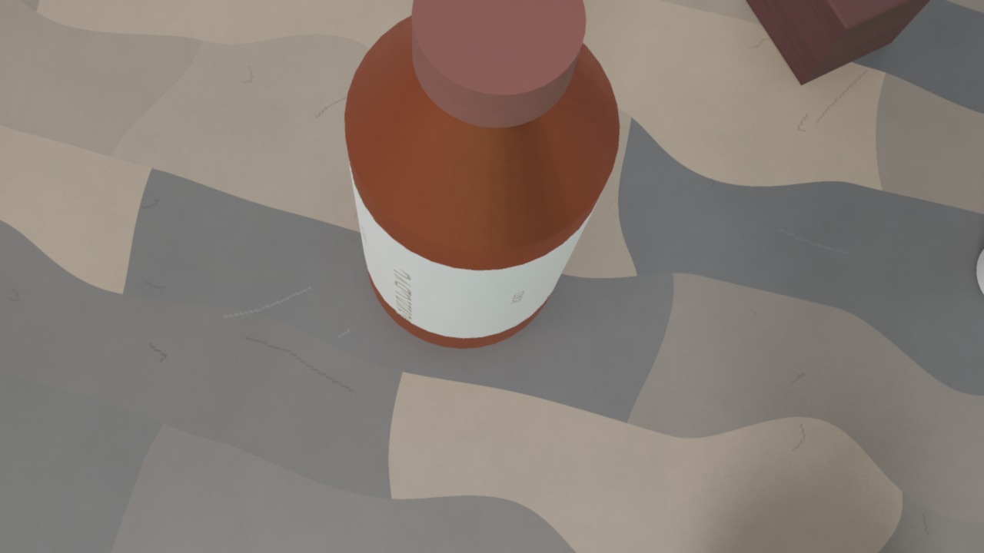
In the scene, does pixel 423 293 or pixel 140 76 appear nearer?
pixel 423 293

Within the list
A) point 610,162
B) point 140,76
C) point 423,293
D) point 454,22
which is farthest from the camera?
point 140,76

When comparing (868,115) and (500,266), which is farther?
(868,115)

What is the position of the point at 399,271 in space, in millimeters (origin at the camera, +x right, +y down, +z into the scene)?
(-22, -1, 234)

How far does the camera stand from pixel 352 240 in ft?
0.975

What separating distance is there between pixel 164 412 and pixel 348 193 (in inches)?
3.30

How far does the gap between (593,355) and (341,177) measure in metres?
0.095

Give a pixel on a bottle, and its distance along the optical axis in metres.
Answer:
[477,161], 0.184 metres

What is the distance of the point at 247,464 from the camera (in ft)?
0.907

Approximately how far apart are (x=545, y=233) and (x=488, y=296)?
38 millimetres

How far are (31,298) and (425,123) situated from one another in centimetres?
16.2

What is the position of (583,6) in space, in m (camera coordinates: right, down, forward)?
(0.016, -0.047, 0.170)

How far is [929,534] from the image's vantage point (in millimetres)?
285

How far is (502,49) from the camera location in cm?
16.6

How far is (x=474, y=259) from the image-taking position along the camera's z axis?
20.5 cm

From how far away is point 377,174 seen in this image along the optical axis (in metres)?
0.198

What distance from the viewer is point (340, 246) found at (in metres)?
0.296

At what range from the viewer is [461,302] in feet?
0.783
